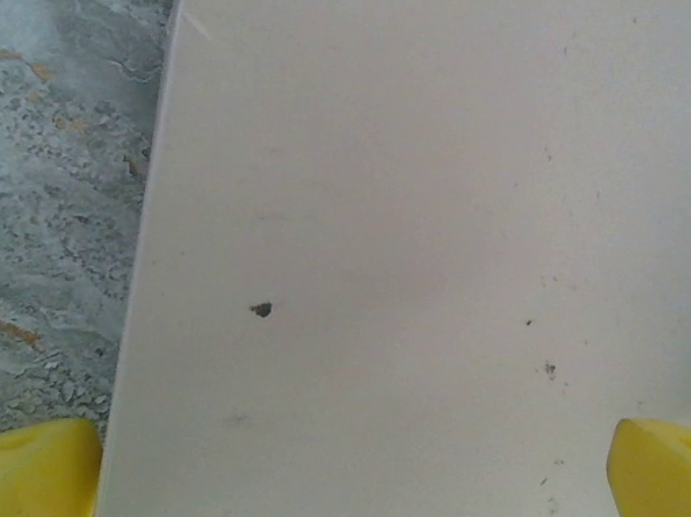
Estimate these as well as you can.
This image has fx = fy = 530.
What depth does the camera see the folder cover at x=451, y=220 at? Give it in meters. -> 0.138
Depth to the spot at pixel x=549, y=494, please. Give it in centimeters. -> 15.8
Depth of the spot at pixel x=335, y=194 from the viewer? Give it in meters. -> 0.126
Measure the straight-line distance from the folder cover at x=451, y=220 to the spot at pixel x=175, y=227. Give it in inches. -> 2.7
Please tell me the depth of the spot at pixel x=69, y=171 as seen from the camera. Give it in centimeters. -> 9.9
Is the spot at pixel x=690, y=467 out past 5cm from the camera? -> yes
